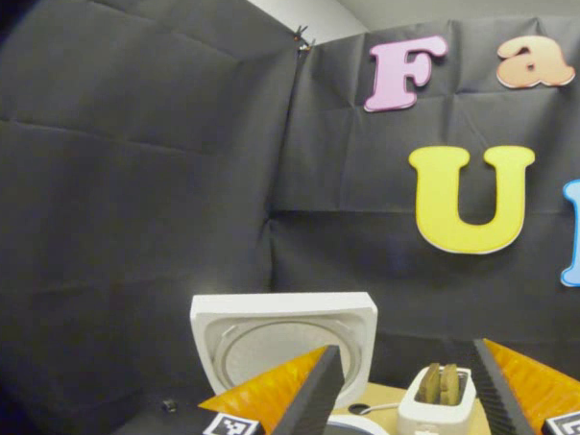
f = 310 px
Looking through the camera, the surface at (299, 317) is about 39.8 cm away.
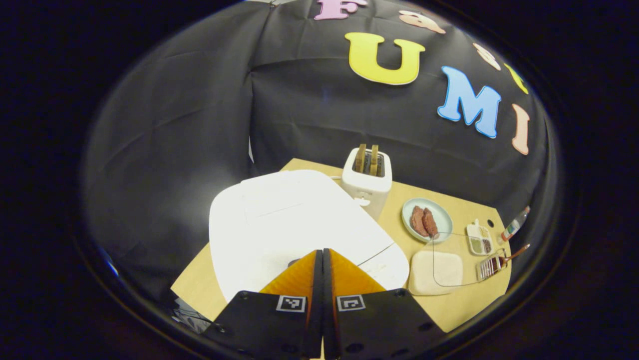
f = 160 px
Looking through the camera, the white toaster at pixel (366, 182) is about 39.7 cm away.
